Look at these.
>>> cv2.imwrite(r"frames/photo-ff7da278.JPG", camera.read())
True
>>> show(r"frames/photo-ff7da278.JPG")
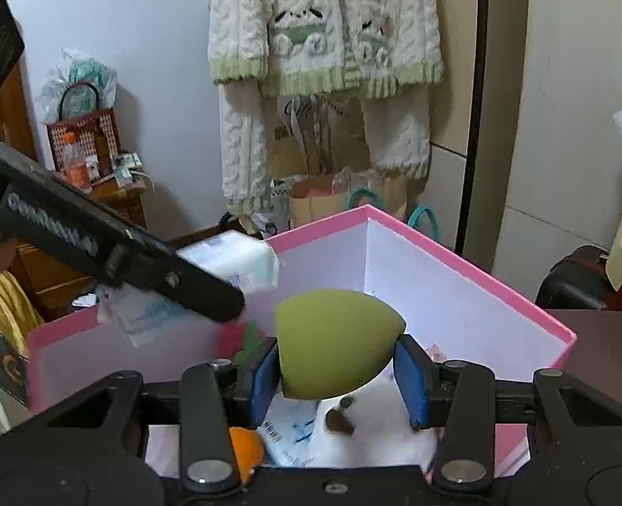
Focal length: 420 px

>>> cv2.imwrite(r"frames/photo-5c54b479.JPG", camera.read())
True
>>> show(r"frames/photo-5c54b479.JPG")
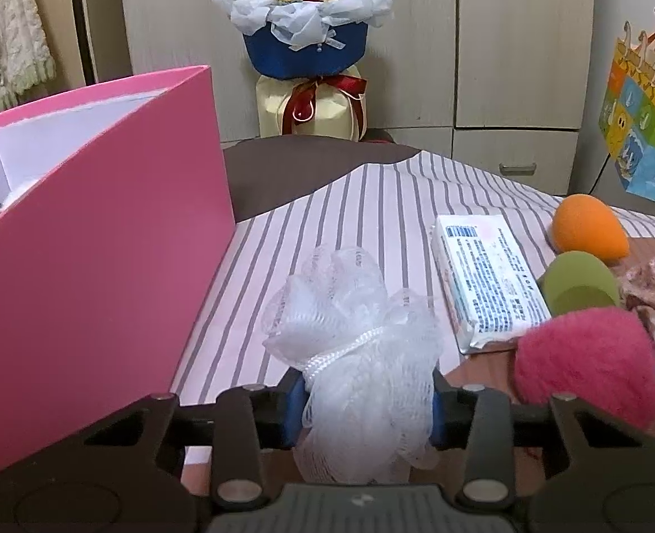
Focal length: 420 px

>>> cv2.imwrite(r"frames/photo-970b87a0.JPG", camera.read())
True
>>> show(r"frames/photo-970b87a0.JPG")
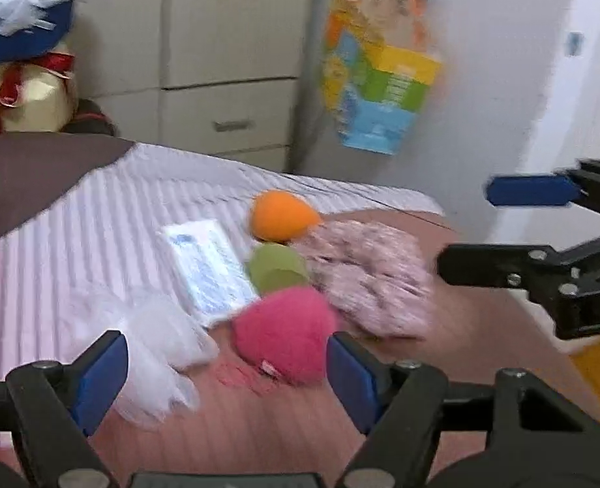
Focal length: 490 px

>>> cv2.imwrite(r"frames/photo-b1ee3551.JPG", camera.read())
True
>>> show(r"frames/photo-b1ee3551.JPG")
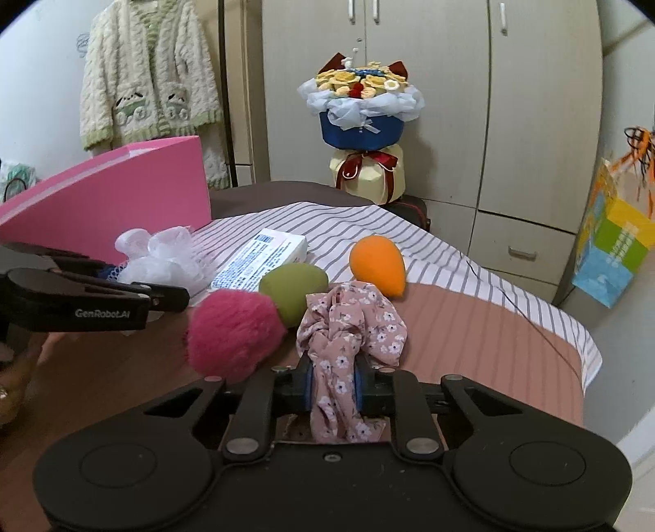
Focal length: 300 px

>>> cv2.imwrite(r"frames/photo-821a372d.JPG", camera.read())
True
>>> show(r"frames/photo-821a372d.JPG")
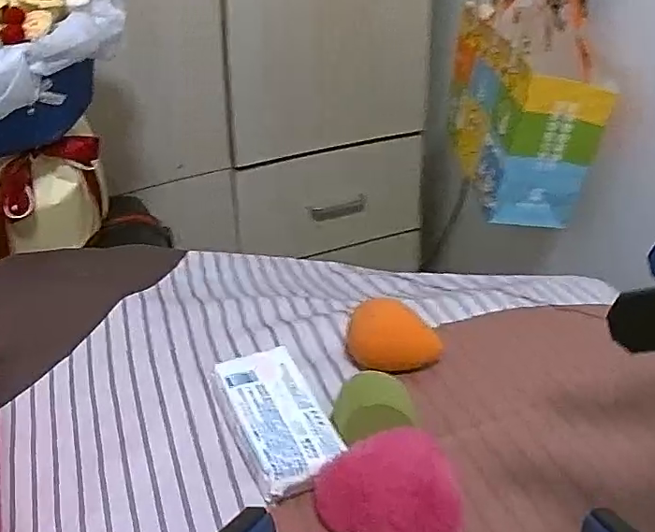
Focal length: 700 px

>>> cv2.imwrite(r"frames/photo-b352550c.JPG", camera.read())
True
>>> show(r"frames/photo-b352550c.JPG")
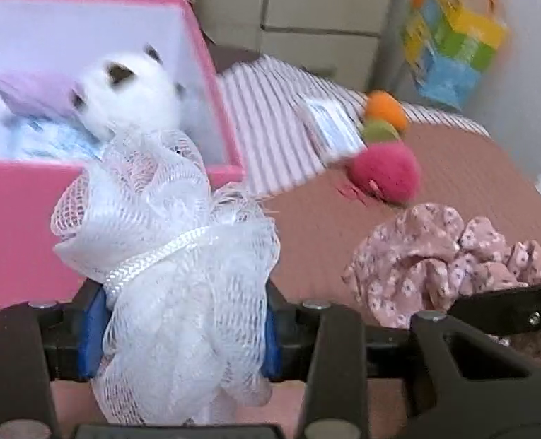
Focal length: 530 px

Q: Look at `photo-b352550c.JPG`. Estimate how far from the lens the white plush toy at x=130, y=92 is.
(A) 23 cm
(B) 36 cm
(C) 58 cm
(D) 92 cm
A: B
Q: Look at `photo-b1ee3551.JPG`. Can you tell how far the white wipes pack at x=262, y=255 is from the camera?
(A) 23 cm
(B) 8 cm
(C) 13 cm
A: A
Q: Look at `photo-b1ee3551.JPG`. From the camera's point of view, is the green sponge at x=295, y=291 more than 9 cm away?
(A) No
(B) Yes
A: B
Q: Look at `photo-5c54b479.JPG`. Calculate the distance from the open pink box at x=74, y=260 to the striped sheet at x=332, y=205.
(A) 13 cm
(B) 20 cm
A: B
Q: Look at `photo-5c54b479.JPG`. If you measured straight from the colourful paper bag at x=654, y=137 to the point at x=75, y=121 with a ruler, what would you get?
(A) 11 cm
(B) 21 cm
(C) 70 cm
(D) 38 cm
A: C
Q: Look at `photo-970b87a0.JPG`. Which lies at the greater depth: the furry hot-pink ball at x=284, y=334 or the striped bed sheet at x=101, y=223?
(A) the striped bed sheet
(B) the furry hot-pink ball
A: A
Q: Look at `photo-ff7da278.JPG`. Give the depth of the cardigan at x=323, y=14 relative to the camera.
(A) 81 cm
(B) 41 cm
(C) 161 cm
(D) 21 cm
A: A
